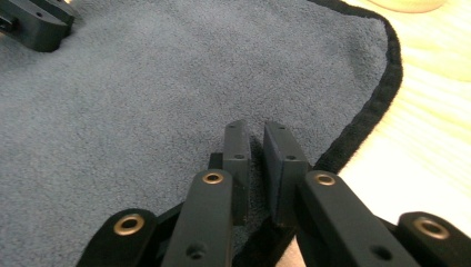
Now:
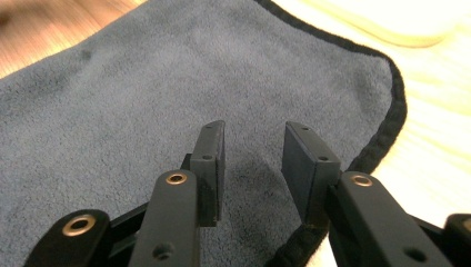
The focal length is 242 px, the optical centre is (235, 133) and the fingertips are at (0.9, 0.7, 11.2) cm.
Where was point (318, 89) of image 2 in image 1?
[309, 56]
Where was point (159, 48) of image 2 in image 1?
[138, 17]
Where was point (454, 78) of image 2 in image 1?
[454, 44]
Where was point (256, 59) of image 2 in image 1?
[242, 26]
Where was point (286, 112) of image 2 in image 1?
[274, 81]
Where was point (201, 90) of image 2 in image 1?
[184, 59]
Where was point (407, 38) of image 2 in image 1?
[405, 3]
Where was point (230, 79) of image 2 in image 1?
[215, 47]
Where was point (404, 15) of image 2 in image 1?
out of view
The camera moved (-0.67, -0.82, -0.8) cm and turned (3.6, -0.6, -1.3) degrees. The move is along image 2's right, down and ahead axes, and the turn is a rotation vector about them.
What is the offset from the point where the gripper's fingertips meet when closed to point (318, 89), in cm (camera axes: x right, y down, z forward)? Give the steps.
Match in image 1: (309, 56)
Lens distortion: small
With the camera's turn undone = (309, 56) rotated by (-3.6, 0.6, 1.3) degrees = (312, 74)
Shift in y = 74 - 89 = -15 px
Pixels from centre = 74 - 133 = -59 px
Depth = (focal length · move down - pixels from centre · move ahead) / shift = (242 · (-0.82) - (-59) · (-0.8)) / (-15) = (-198.44 - 47.2) / (-15) = -245.64 / (-15) = 16.4 cm
Right of the camera = (x - centre x) · depth / focal length = (318 - 235) · 16.4 / 242 = 5.6 cm
Down from the camera = (y - centre y) · depth / focal length = (89 - 133) · 16.4 / 242 = -3.0 cm
From the fingertips = (right, down, depth) - fingertips = (5.6, -3.0, 16.4) - (0.9, 0.7, 11.2) = (4.7, -3.7, 5.2) cm
If I closed now, would that point be between the fingertips? no
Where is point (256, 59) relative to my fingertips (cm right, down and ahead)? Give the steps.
Match in image 1: (242, 26)
Lens distortion: small
With the camera's turn undone = (242, 26) rotated by (-3.6, 0.6, 1.3) degrees = (247, 44)
Shift in y = 44 - 59 = -15 px
Pixels from centre = 44 - 133 = -89 px
Depth = (focal length · move down - pixels from centre · move ahead) / shift = (242 · (-0.82) - (-89) · (-0.8)) / (-15) = (-198.44 - 71.2) / (-15) = -269.64 / (-15) = 18.0 cm
Right of the camera = (x - centre x) · depth / focal length = (256 - 235) · 18.0 / 242 = 1.6 cm
Down from the camera = (y - centre y) · depth / focal length = (59 - 133) · 18.0 / 242 = -5.5 cm
From the fingertips = (right, down, depth) - fingertips = (1.6, -5.5, 18.0) - (0.9, 0.7, 11.2) = (0.7, -6.2, 6.8) cm
If I closed now, would that point be between the fingertips? no
